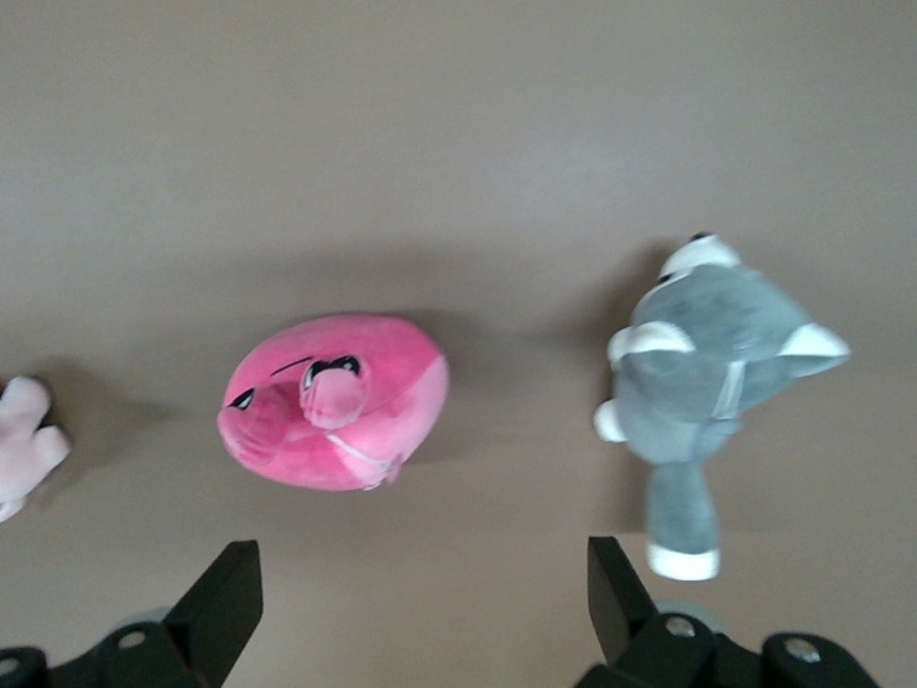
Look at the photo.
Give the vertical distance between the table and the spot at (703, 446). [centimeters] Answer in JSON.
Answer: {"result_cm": 9.0}
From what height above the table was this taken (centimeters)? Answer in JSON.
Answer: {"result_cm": 51.5}
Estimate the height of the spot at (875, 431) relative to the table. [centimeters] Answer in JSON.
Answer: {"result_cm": 0.0}
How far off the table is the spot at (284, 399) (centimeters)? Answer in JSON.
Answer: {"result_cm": 15.2}
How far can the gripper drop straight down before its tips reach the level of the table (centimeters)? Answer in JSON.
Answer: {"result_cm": 37.0}
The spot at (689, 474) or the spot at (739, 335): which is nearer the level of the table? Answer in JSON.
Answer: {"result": "spot at (689, 474)"}
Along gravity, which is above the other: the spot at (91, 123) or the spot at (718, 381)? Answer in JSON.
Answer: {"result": "spot at (718, 381)"}
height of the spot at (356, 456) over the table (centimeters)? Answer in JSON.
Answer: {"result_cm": 13.9}
